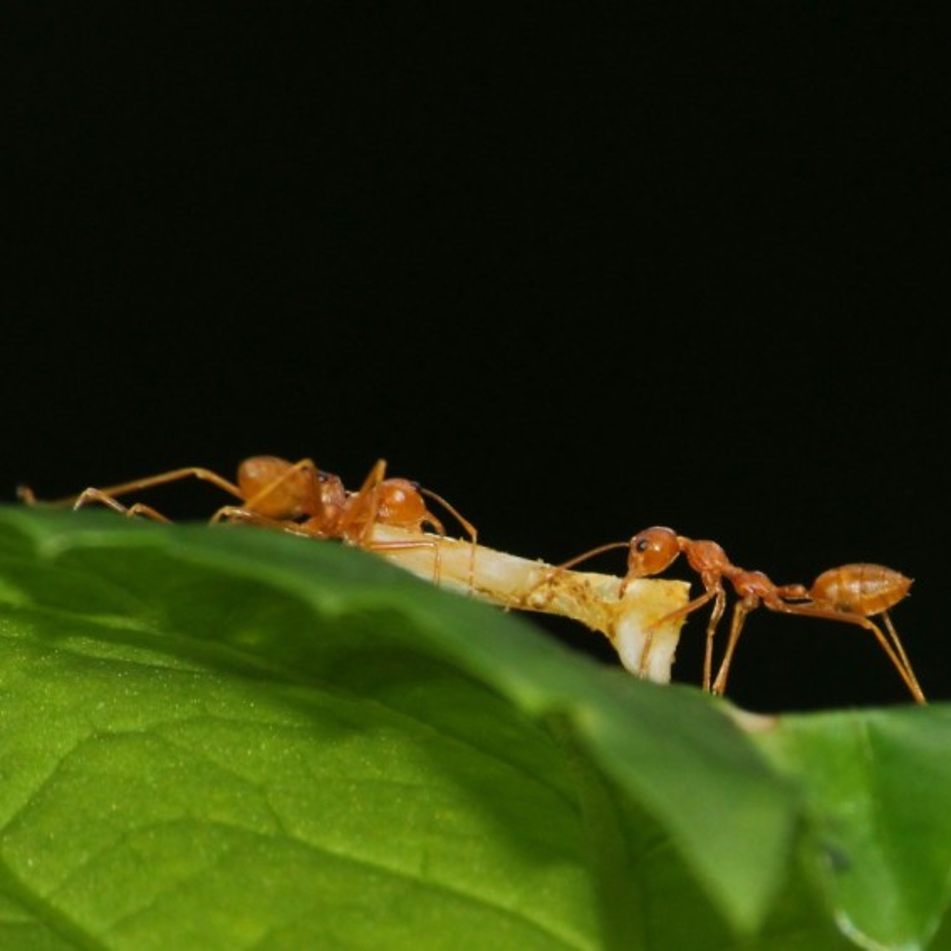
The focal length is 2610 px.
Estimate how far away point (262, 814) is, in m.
0.05
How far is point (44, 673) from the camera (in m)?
0.05
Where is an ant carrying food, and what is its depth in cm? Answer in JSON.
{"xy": [292, 500], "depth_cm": 7.6}
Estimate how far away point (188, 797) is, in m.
0.05
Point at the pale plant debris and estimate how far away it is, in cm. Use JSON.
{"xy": [550, 594], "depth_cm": 7.2}
